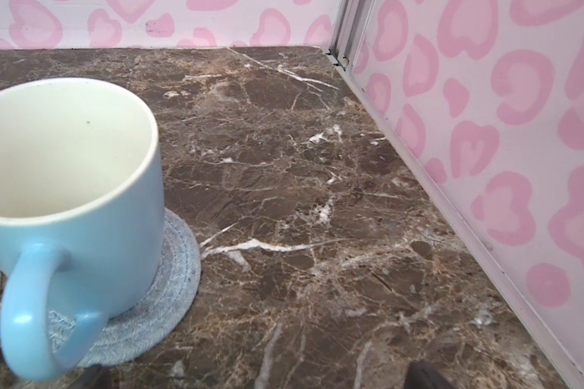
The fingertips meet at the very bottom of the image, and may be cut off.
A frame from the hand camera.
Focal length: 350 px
the light blue mug near (45, 162) target offset from the gripper tips - Left by 0.11 m, up by 0.01 m, forward by 0.11 m.
lateral move to align with the grey-blue coaster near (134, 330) - Left by 0.07 m.
the grey-blue coaster forward distance from tips along the gripper's pointing direction - 0.08 m.
